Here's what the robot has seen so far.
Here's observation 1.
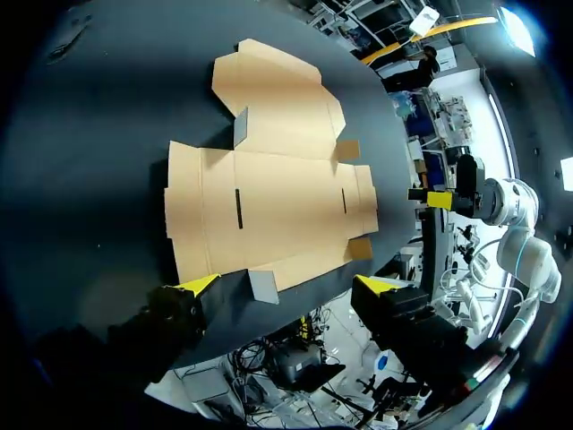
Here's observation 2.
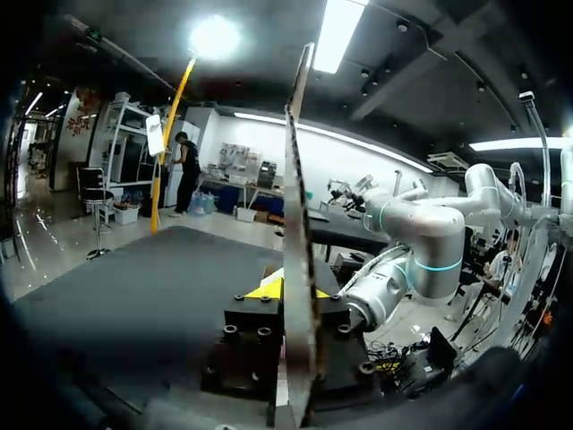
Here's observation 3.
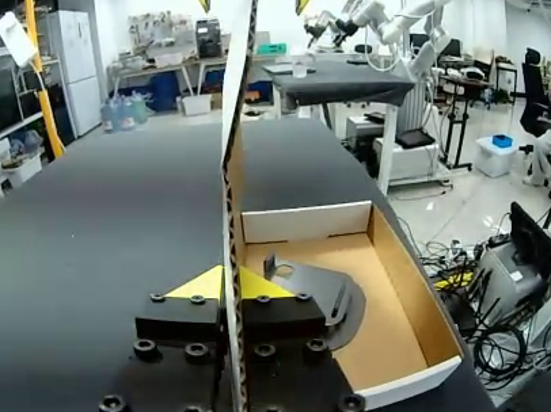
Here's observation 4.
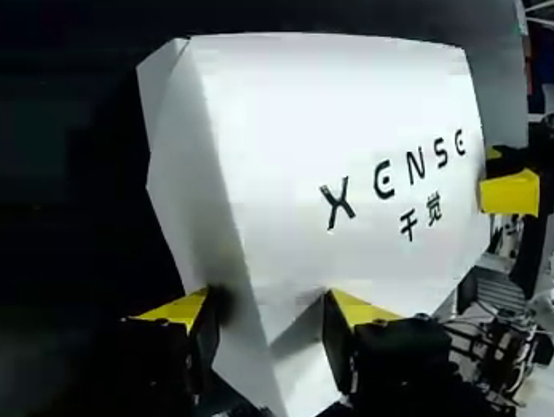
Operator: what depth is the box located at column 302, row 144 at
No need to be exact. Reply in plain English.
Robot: About 0.11 m.
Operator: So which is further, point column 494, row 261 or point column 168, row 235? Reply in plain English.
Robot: The farther one is point column 494, row 261.
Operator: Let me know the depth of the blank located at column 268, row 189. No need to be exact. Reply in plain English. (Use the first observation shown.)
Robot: It's about 0.23 m away.
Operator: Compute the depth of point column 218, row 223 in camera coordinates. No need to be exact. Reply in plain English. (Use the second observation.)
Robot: 3.39 m.
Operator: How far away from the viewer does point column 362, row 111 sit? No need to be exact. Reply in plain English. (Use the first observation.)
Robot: It's about 0.42 m away.
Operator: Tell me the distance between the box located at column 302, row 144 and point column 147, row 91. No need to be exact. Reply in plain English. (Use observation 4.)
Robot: roughly 0.06 m
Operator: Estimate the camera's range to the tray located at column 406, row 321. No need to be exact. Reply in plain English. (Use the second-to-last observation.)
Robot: Roughly 0.21 m.
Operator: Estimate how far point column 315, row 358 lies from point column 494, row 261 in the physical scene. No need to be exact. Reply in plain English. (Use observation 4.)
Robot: roughly 1.49 m
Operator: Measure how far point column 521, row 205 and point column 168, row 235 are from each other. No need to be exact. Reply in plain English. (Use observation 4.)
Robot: It's about 0.19 m.
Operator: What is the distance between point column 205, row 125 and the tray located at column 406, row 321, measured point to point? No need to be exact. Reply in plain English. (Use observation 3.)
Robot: Somewhere around 0.64 m.
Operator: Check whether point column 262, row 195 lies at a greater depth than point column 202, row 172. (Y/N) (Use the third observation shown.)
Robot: N
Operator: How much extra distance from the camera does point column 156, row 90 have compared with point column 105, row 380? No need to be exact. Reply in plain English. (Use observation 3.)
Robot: Around 3.80 m deeper.
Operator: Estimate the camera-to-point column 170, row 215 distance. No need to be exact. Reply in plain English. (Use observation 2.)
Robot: 3.06 m, roughly.
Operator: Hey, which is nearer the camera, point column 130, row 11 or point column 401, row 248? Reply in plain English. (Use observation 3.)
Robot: I'd say point column 401, row 248.
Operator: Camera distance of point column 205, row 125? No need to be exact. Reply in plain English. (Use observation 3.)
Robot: It's roughly 0.70 m from the lens.
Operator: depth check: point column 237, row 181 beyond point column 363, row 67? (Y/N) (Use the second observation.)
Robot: Y
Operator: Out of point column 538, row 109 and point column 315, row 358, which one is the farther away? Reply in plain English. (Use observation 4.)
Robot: Farther: point column 538, row 109
